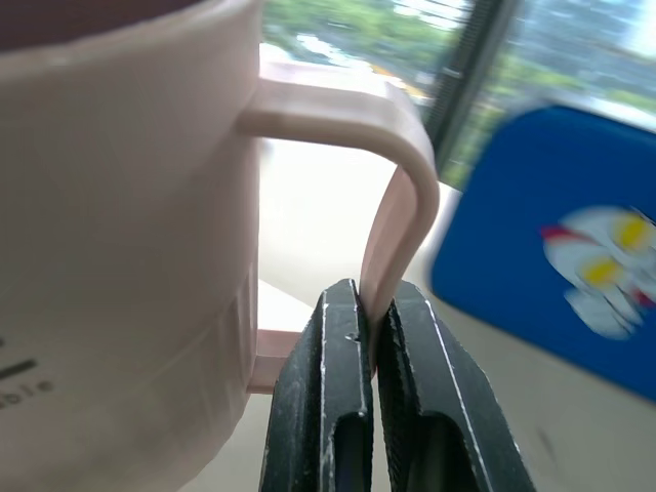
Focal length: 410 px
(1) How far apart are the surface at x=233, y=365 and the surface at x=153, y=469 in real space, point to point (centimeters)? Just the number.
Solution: 3.4
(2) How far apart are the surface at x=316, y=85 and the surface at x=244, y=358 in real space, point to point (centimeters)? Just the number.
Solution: 7.2
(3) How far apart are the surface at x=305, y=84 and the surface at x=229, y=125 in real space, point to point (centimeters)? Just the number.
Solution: 1.4
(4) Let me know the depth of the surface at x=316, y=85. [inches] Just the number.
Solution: 2.5
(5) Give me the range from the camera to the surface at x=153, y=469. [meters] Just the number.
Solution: 0.101
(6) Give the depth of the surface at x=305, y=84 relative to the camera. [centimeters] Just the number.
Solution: 6.5
